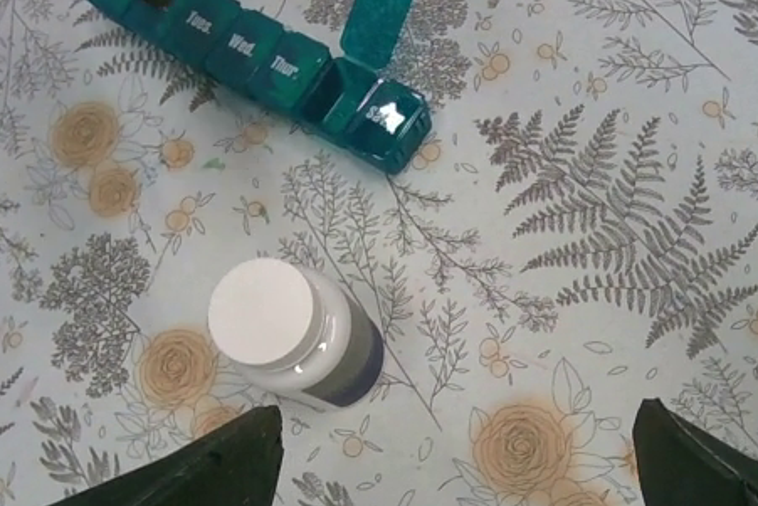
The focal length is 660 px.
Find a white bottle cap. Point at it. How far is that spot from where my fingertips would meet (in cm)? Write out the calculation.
Where the fingertips would meet: pixel (458, 422), depth ≈ 14.9 cm
White bottle cap: pixel (268, 313), depth ≈ 22.8 cm
Forward = object depth - fingertip depth = 22.8 - 14.9 = 7.9 cm
Right of the fingertips ≈ -6.6 cm
Down from the fingertips ≈ -2.7 cm
Straight-line distance = √(forward² + right² + down²) = √(7.9² + (-6.6)² + (-2.7)²) = 10.6 cm
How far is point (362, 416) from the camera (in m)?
0.304
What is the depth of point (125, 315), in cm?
32.9
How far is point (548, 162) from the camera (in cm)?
32.2
